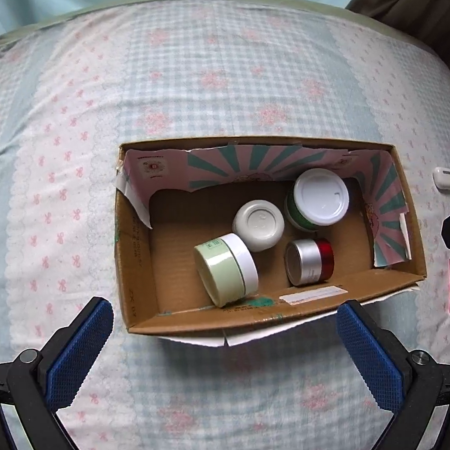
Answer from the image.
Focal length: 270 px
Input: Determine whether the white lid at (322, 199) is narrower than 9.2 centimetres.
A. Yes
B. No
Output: A
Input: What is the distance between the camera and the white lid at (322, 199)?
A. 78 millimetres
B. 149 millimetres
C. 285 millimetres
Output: C
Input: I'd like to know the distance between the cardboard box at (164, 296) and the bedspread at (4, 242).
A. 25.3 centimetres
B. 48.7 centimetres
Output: A
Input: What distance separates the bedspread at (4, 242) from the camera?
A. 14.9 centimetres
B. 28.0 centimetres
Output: B
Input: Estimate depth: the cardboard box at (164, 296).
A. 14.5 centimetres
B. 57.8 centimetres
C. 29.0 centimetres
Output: C
